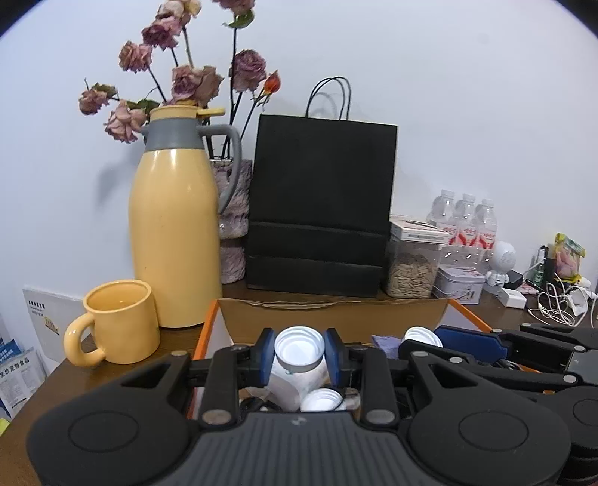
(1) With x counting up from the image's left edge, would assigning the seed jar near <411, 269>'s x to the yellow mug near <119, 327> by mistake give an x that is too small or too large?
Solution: too large
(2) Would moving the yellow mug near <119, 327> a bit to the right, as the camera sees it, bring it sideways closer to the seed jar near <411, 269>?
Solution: yes
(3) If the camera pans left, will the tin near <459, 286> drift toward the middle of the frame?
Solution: no
